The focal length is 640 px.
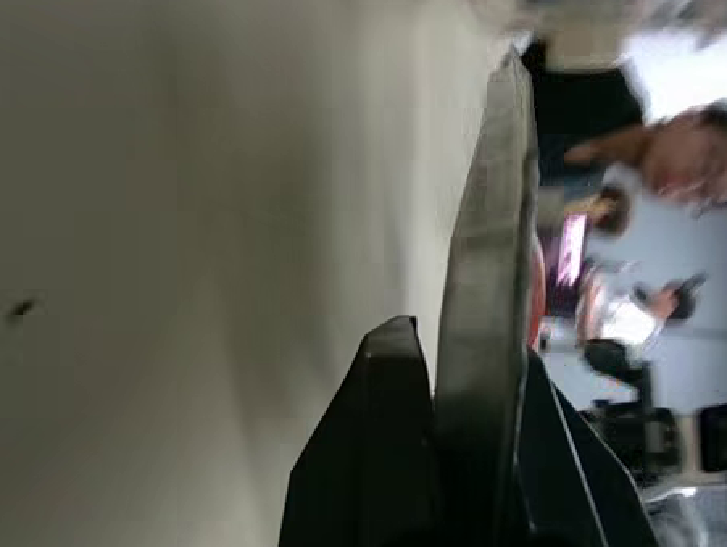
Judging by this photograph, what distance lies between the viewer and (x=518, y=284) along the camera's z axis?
6.4 centimetres

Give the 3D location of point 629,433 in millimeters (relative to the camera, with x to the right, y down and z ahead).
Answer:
(182, 110, 426)

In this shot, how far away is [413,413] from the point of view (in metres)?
0.069

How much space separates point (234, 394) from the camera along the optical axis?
0.390 feet

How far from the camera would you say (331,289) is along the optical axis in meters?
0.157

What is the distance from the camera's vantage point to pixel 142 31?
0.321ft

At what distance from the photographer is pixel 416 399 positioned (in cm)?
7.1

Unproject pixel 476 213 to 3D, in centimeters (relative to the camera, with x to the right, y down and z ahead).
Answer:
(1.2, -0.7, 7.0)

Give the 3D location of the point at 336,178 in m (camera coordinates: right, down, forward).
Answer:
(-0.007, -0.023, 0.157)

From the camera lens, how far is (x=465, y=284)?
0.068 metres

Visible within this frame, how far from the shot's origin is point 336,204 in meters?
0.157

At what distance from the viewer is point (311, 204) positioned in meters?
0.145
